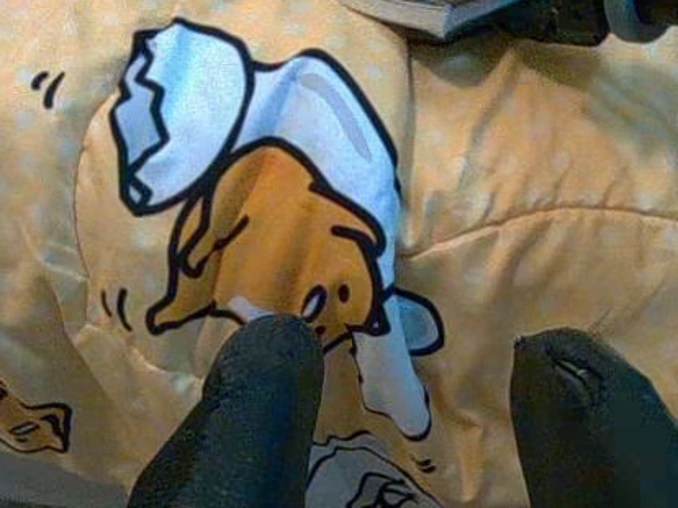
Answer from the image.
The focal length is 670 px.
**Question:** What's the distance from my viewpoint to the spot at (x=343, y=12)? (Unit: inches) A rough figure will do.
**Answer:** 16 inches

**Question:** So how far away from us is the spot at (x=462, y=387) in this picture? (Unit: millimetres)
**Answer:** 404 millimetres

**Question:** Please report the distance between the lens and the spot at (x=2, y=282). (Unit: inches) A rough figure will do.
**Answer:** 17 inches

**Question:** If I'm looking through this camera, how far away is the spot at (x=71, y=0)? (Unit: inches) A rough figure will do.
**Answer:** 17 inches

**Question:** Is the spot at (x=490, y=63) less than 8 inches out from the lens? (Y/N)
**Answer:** N

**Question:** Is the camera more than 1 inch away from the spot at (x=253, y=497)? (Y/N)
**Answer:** Y

